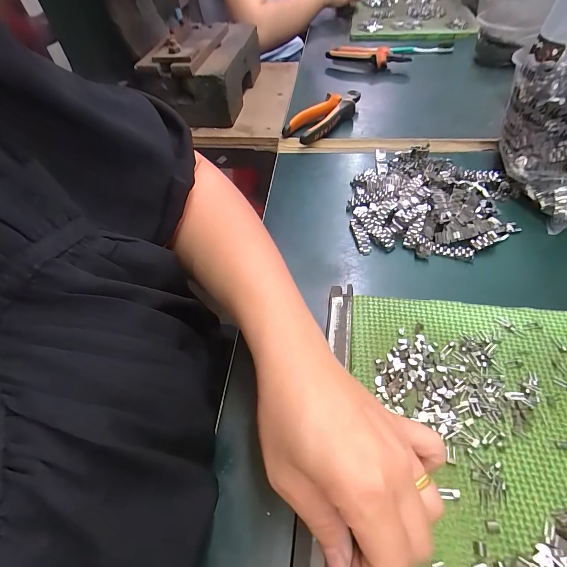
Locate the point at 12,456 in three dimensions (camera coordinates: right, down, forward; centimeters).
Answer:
(-11.0, 7.0, 13.2)

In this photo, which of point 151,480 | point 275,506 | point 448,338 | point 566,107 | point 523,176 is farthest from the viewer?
point 523,176

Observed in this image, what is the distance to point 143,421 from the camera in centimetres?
16.3

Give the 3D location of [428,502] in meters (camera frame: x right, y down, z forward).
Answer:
(0.075, 0.113, 0.168)

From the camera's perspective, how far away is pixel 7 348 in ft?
0.47

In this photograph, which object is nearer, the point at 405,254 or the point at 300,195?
the point at 405,254

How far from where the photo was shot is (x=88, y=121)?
18.1 cm

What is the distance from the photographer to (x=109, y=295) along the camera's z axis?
172mm

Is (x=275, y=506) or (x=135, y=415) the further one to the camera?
(x=275, y=506)

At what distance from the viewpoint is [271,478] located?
0.556 feet

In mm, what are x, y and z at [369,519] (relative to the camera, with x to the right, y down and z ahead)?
(37, 101, 140)

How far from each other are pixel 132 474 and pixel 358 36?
0.98m

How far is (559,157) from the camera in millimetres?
325

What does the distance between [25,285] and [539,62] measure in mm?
462

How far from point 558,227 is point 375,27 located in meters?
0.72

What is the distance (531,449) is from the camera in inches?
8.42

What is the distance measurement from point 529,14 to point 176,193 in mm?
767

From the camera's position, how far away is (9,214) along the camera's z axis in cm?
15.0

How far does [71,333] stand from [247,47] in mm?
650

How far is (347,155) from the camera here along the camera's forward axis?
44.8 cm

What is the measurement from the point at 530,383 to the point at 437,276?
12.0cm

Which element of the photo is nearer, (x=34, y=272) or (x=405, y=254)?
(x=34, y=272)

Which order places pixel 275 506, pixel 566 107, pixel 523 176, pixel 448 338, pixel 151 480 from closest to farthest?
pixel 151 480, pixel 275 506, pixel 448 338, pixel 566 107, pixel 523 176
